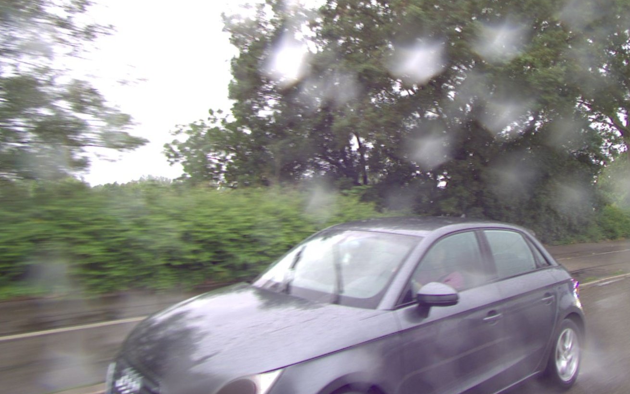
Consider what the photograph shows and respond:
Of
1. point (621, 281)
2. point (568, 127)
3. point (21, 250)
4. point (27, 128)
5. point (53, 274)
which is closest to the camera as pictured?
point (21, 250)

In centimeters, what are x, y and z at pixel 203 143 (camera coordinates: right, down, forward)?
(-456, -213, 2015)

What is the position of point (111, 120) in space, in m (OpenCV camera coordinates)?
(-3.55, -1.29, 8.67)

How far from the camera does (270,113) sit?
65.5 ft

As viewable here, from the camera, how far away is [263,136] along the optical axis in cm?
1716

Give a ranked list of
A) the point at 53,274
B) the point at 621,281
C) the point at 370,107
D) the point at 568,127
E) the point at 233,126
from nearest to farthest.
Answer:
the point at 53,274 < the point at 621,281 < the point at 370,107 < the point at 568,127 < the point at 233,126

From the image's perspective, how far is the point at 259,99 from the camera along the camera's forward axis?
16.5 meters

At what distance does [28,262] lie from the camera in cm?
707

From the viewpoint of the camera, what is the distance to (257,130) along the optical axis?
18941 mm

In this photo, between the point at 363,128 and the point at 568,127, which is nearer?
the point at 363,128

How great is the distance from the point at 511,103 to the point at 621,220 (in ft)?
35.1

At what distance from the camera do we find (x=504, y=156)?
594 inches

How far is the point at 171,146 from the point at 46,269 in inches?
520

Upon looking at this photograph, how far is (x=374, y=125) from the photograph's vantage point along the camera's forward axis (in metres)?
12.7

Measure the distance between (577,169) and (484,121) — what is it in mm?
6224

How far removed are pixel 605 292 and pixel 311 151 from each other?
9.92 m

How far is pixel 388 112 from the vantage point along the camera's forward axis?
12.9m

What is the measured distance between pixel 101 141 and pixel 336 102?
8.03 meters

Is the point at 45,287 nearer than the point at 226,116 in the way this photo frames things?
Yes

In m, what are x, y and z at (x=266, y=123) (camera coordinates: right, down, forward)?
(-1.96, -2.88, 19.66)

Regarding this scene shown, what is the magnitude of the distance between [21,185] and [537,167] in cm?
1589

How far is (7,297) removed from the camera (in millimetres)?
6897

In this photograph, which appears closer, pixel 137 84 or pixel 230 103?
pixel 137 84
